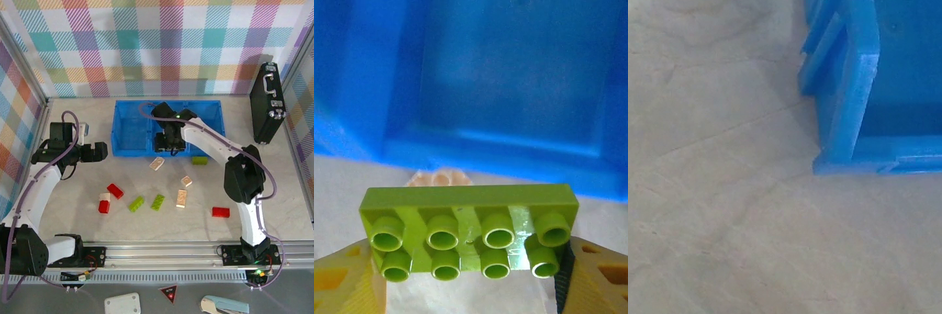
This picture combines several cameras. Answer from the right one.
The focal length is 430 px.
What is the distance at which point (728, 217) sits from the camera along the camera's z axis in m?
0.26

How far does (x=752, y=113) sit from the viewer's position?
0.28 metres

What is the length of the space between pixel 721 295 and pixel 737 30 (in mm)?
174

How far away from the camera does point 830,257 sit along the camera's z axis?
27.0 centimetres

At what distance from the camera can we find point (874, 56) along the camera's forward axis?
0.18 meters

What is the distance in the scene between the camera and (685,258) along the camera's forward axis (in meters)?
0.25

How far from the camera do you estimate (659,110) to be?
10.73 inches

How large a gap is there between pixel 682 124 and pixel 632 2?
0.09 m

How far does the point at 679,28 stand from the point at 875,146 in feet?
0.50

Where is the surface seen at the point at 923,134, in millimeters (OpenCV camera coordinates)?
(97, -16, 299)

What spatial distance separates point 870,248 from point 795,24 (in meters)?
0.16

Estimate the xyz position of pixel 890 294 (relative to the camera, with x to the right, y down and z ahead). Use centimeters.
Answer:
(6.7, 8.8, 27.1)

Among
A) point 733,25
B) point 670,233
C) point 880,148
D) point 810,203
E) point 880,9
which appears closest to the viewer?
point 880,148

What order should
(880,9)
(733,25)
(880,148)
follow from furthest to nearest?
(880,9) → (733,25) → (880,148)

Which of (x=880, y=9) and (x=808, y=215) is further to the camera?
(x=880, y=9)

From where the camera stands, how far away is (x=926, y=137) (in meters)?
0.24

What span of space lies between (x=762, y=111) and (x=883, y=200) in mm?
99

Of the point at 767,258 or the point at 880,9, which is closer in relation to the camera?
the point at 767,258

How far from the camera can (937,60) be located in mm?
317

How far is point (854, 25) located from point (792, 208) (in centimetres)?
12.8

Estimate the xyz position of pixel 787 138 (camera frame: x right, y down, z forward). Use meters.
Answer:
(0.002, -0.012, 0.284)

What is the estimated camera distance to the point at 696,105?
0.912 ft

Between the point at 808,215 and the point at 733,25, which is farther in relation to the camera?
the point at 733,25
